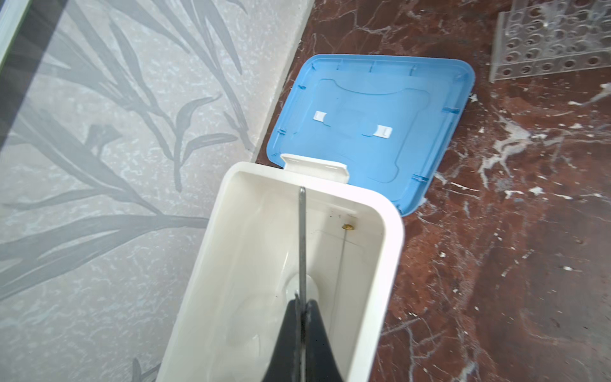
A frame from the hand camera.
Q: What's the spatial distance between the spot at 325,145 and the spot at 537,204 in inches? Digits only.
A: 12.2
Q: What's the spatial distance between the spot at 334,255 and the spot at 280,94 in inches? Digits only.
A: 15.5
Q: What's the spatial distance between the spot at 425,132 and the spot at 527,60 in inches? Digits only.
A: 5.4
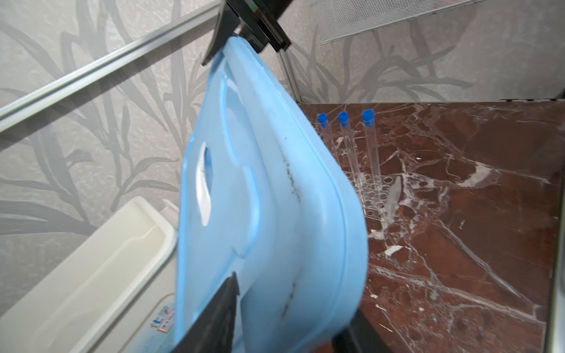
Q: What's the spatial distance between the spot at 413,103 and the spot at 131,291 in inches? Digits only.
A: 26.9
Q: What's the spatial distance between the spot at 265,146 and the spot at 342,101 in inches? Digits only.
A: 30.0
Q: What's the spatial distance between the spot at 290,33 and the spot at 314,173 in inches? Digits only.
A: 32.5
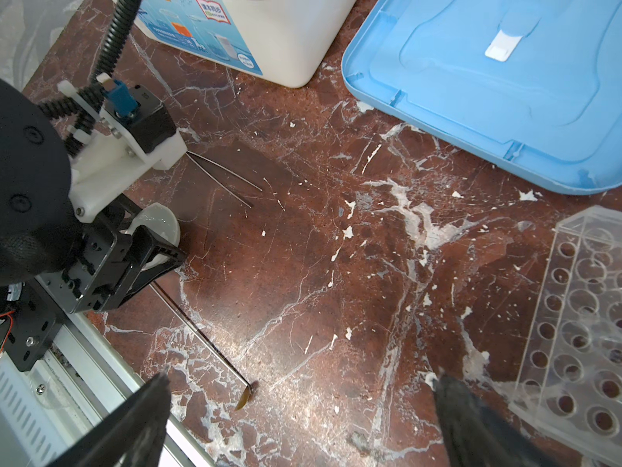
Q: What's the spatial distance between the spot at 608,426 and the spot at 438,316 in inches? Digits only.
A: 4.3
Q: What's the spatial distance between the spot at 299,342 and the spot at 184,230 in inches? Digits only.
A: 6.6
Q: What's the spatial distance between the spot at 608,17 and the spot at 587,375 in inches? Digits only.
A: 10.4
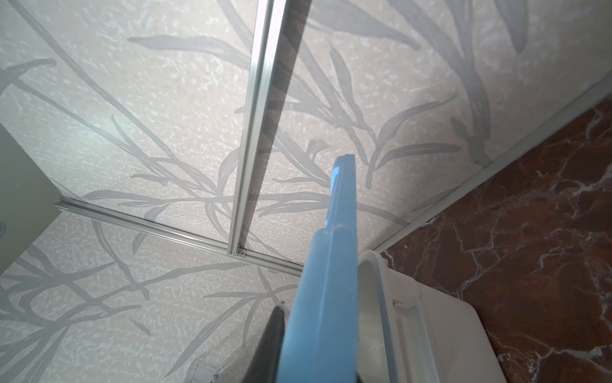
Q: What's the spatial distance between the spot at 172,205 and the spot at 433,238 in inches? Digits only.
A: 25.9
Q: What's the spatial distance between the spot at 383,316 and the spot at 250,215 in inches? Digits only.
A: 17.3
Q: What's the spatial distance between the spot at 542,319 and the spot at 82,298 in inches? Digits only.
A: 37.2
